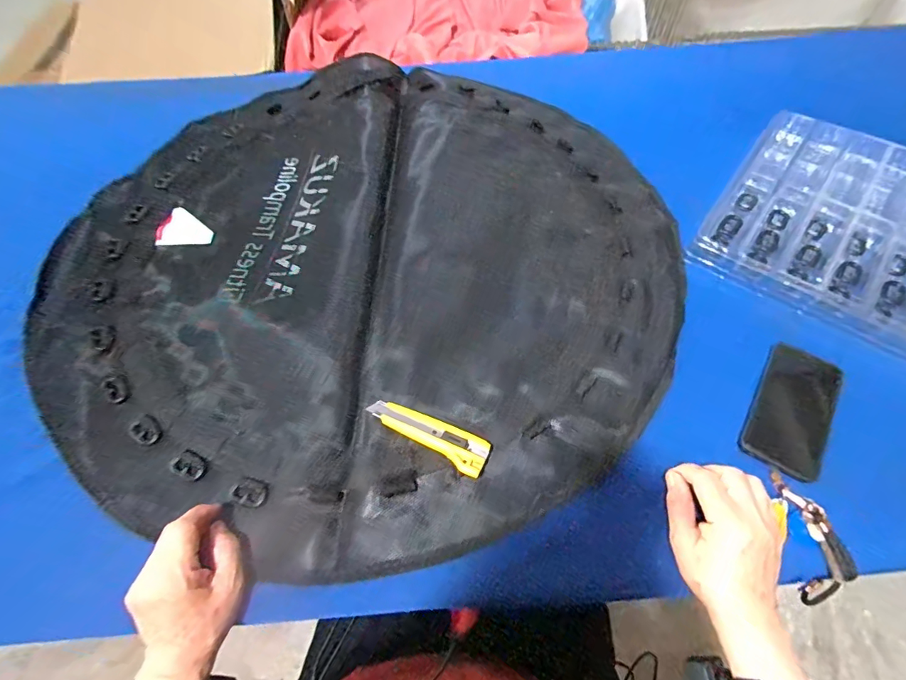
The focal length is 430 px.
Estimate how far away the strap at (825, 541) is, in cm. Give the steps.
Edges: (777, 470), (812, 605)
Real span across the view ~ 14.0 cm
Span in pixels = sqrt((812 - 777)**2 + (605 - 470)**2) = 139 px
Distance = focal length * real span / span in pixels = 430 * 14.0 / 139 = 43.3 cm
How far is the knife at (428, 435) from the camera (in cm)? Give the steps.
Edges: (368, 406), (485, 464)
Real span across the view ~ 14.7 cm
Span in pixels = sqrt((485 - 368)**2 + (464 - 406)**2) = 131 px
Distance = focal length * real span / span in pixels = 430 * 14.7 / 131 = 48.3 cm
